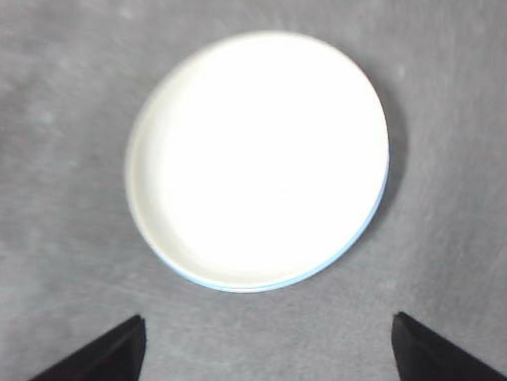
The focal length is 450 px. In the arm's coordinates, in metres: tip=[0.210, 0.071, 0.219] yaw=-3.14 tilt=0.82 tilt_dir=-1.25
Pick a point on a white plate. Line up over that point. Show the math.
White plate: at (259, 158)
Where the gripper would land: (362, 378)
Offset right in the picture ≈ -0.071 m
Offset up in the picture ≈ 0.168 m
Picture right, in the arm's axes = (cos(yaw), sin(yaw)) = (cos(-3.14), sin(-3.14)) = (-1.000, -0.002)
Picture up, in the arm's axes = (-sin(yaw), cos(yaw)) = (0.002, -1.000)
Move = offset right × picture right + offset up × picture up = -0.071 × (-1.000, -0.002) + 0.168 × (0.002, -1.000) = (0.071, -0.168) m
Target = tip + move = (0.210, 0.071) + (0.071, -0.168) = (0.281, -0.097) m
Length of the move = √(0.071² + (-0.168)²) = 0.182 m
Lined up before the move (within 0.02 m)? 0.182 ≥ 0.02, so no
